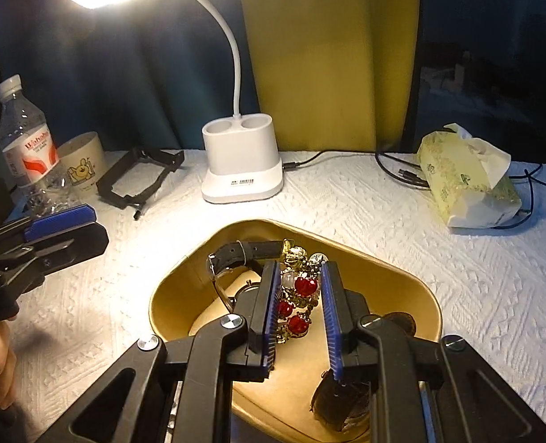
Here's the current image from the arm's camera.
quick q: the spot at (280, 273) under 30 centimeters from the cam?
yes
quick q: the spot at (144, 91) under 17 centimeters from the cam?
no
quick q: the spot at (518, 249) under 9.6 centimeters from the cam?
no
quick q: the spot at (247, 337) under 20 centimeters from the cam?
yes
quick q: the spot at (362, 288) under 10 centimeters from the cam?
no
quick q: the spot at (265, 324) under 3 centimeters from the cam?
no
